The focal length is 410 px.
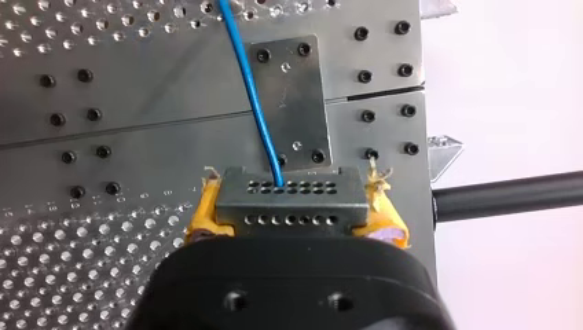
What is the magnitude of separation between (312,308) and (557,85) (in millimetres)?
363

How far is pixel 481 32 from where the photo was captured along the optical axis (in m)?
0.334

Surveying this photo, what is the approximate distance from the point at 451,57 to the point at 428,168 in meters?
0.095

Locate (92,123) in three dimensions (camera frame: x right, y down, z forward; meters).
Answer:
(-0.159, -0.037, 0.332)

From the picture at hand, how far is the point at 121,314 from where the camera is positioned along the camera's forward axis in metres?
0.373

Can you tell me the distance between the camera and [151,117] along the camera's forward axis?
329 millimetres

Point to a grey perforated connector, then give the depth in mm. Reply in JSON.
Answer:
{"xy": [293, 197], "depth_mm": 120}

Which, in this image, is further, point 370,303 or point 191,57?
point 191,57

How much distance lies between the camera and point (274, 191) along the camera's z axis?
12.3 cm

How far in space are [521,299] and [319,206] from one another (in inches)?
14.48

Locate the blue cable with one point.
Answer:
(250, 83)

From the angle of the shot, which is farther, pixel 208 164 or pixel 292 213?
pixel 208 164

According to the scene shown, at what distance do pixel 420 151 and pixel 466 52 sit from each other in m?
0.092

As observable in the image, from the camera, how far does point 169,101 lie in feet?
1.069

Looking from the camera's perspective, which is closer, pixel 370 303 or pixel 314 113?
pixel 370 303

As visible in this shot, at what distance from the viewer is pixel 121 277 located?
1.194ft

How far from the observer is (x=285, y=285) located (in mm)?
76

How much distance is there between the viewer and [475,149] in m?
0.363

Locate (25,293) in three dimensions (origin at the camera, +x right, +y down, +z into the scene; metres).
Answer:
(-0.239, 0.112, 0.371)
